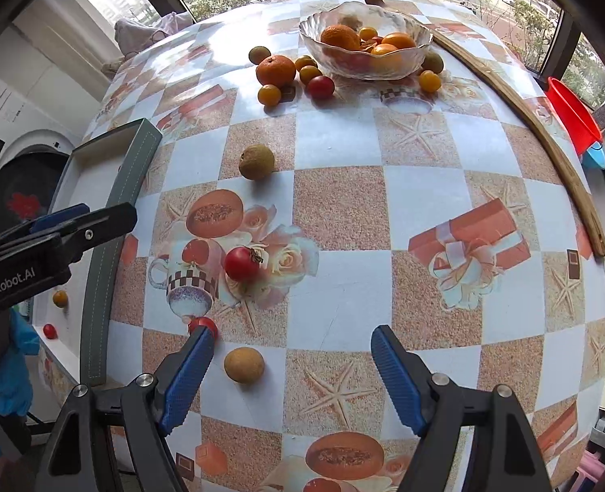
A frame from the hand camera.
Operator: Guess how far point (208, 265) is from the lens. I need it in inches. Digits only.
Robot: 6.9
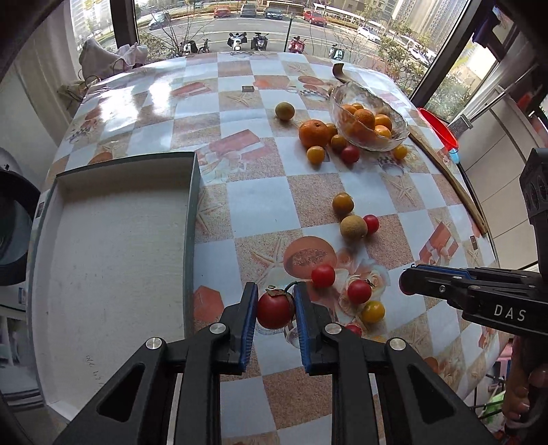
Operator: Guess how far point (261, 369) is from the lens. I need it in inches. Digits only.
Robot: 6.1
